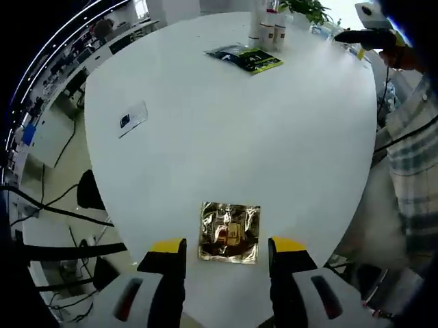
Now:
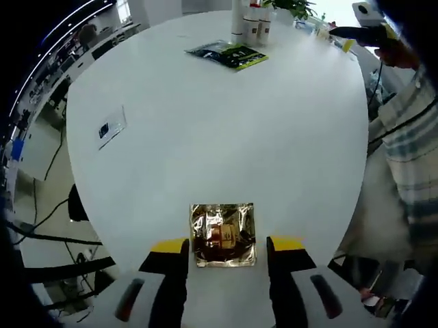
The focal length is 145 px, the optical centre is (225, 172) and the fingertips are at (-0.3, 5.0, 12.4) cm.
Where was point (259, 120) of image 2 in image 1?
[271, 123]
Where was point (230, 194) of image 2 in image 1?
[240, 195]
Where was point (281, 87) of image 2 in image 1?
[294, 92]
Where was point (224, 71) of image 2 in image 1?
[241, 74]
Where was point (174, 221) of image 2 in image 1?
[184, 215]
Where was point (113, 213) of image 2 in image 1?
[128, 202]
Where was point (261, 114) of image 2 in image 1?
[274, 117]
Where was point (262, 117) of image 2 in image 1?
[274, 120]
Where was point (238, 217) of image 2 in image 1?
[245, 218]
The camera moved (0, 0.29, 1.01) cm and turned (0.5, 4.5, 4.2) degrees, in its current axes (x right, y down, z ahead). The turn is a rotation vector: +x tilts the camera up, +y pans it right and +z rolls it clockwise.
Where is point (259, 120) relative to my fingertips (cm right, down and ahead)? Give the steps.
In image 1: (271, 123)
Lens distortion: small
Corrected for the turn = (271, 123) rotated by (-0.5, -4.5, -4.2) degrees = (255, 123)
Shift in x = 255 − 259 = -4 px, too small to triangulate
Estimated depth ≈ 17.0 cm
Right of the camera ≈ 4.3 cm
Down from the camera ≈ -6.6 cm
From the fingertips = (right, down, depth) − fingertips = (4.3, -6.6, 17.0) − (-0.3, 5.0, 12.4) = (4.6, -11.6, 4.6) cm
If I closed now, would that point be between the fingertips? no
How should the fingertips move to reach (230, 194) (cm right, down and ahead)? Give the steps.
In image 1: (240, 195)
Lens distortion: small
Corrected for the turn = (240, 195) rotated by (-0.5, -4.5, -4.2) degrees = (230, 195)
Shift in y = 195 − 194 = 1 px, too small to triangulate
Estimated depth ≈ 14.1 cm
Right of the camera = (x − centre x) × depth / focal length = (230 − 225) × 14.1 / 145 = 0.5 cm
Down from the camera = (y − centre y) × depth / focal length = (194 − 172) × 14.1 / 145 = 2.1 cm
From the fingertips = (right, down, depth) − fingertips = (0.5, 2.1, 14.1) − (-0.3, 5.0, 12.4) = (0.8, -2.9, 1.7) cm
If I closed now, would that point be between the fingertips? no
